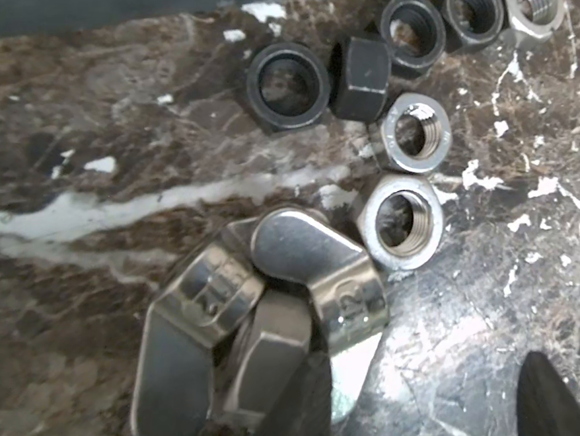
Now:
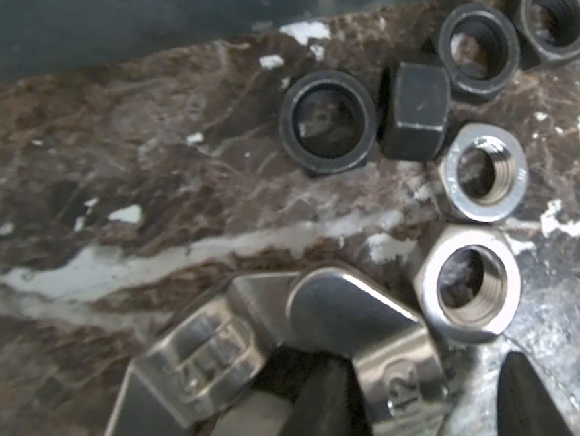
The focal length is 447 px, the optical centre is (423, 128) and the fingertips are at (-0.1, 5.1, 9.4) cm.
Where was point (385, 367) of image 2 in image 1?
[336, 288]
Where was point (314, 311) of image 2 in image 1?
[273, 245]
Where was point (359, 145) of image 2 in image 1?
[315, 106]
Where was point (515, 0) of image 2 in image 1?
out of view
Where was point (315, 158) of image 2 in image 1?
[277, 115]
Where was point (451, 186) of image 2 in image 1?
[390, 142]
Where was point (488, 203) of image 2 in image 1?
[419, 158]
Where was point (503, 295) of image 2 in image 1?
[430, 230]
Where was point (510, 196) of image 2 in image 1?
[438, 153]
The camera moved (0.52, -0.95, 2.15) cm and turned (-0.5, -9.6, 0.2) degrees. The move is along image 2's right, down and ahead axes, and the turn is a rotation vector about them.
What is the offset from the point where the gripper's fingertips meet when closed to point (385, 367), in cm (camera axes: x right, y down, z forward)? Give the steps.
In image 1: (336, 288)
Lens distortion: small
Corrected for the turn = (336, 288) rotated by (0.5, 9.6, -0.2) degrees = (413, 281)
Disparity in y = 281 − 367 = -86 px
Pixels from centre = 281 − 128 = 153 px
Depth = (focal length × move down − pixels from centre × move ahead) ÷ disparity = (447 × (-0.95) − 153 × 2.15) ÷ (-86) = (-424.65 − 328.95) ÷ (-86) = -753.6 ÷ (-86) = 8.8 cm
Right of the camera ≈ -0.7 cm
Down from the camera ≈ 4.4 cm
Offset = (right, down, depth) − fingertips = (-0.7, 4.4, 8.8) − (-0.1, 5.1, 9.4) = (-0.6, -0.7, -0.6) cm
Between the fingers? yes
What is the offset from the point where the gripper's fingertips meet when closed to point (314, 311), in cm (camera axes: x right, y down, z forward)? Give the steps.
In image 1: (273, 245)
Lens distortion: small
Corrected for the turn = (273, 245) rotated by (0.5, 9.6, -0.2) degrees = (353, 237)
Disparity in y = 237 − 311 = -74 px
Pixels from centre = 237 − 128 = 109 px
Depth = (focal length × move down − pixels from centre × move ahead) ÷ disparity = (447 × (-0.95) − 109 × 2.15) ÷ (-74) = (-424.65 − 234.35) ÷ (-74) = -659 ÷ (-74) = 8.9 cm
Right of the camera ≈ -2.2 cm
Down from the camera ≈ 3.4 cm
Offset = (right, down, depth) − fingertips = (-2.2, 3.4, 8.9) − (-0.1, 5.1, 9.4) = (-2.1, -1.7, -0.5) cm
Between the fingers? maybe
